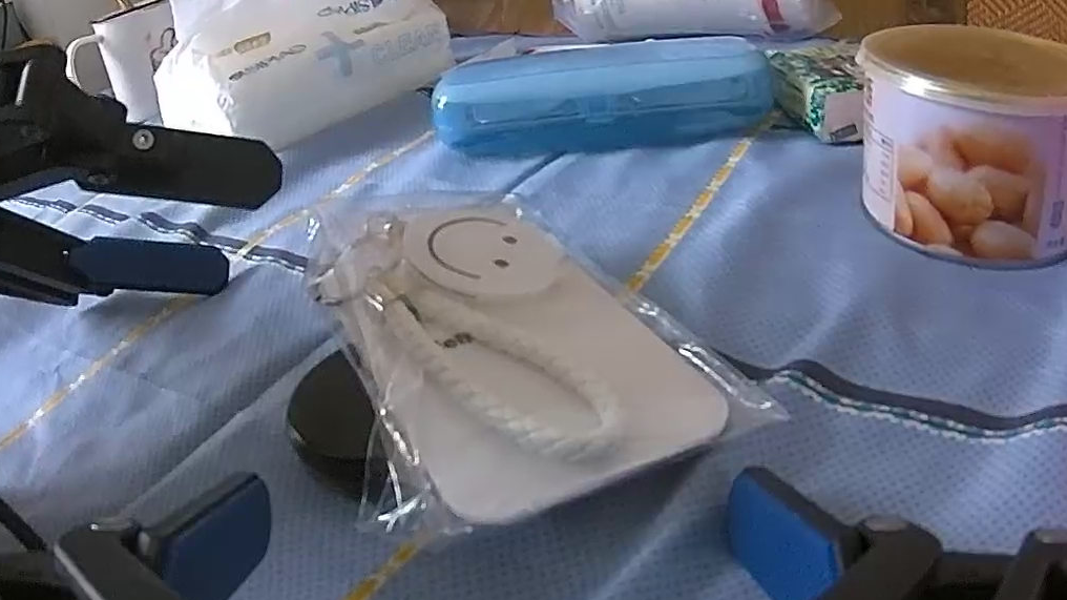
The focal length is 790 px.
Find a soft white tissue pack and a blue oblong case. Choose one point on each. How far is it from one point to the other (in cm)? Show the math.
Soft white tissue pack: at (295, 54), depth ≈ 34.5 cm
Blue oblong case: at (601, 88), depth ≈ 27.4 cm
Offset in the image plane ≈ 13.7 cm
Depth offset = 34.5 - 27.4 = 7.1 cm
Straight-line distance = √(offset in the image plane² + depth offset²) = √(13.7² + 7.1²) = 15.4 cm
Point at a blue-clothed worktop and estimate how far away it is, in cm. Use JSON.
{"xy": [882, 347], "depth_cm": 15.9}
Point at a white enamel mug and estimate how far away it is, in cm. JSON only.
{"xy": [126, 54], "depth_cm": 47.1}
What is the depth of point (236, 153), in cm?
20.2
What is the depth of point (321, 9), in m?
0.358
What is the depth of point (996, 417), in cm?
13.2
